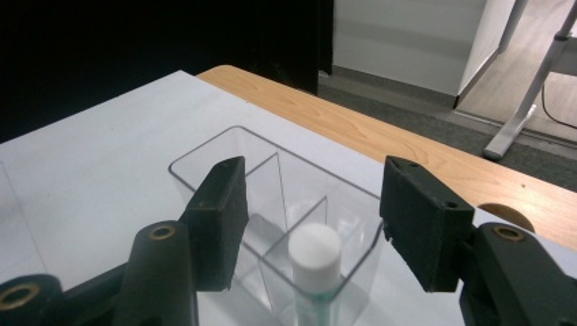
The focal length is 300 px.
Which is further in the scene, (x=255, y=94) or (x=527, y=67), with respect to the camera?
(x=527, y=67)

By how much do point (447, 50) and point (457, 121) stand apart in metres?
0.35

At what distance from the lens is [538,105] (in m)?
1.50

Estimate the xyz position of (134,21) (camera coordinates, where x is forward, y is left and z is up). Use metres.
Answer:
(0.848, 0.445, 0.410)

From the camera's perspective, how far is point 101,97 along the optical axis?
85.1 cm

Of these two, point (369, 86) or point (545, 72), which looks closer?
point (545, 72)

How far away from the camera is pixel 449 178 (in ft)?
1.06

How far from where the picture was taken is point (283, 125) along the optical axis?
404 mm

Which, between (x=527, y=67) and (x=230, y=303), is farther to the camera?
(x=527, y=67)

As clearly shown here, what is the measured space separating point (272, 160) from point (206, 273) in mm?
131

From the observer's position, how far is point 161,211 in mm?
301

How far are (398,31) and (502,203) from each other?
4.720ft

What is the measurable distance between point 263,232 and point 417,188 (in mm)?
200

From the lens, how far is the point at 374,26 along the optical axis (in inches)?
61.37

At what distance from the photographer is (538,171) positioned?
1165 millimetres

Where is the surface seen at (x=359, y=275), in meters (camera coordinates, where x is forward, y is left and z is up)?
(0.155, -0.038, -0.059)

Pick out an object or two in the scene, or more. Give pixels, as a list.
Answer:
- bottle (313, 270)
- clear box (225, 146)

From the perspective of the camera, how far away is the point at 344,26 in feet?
5.49
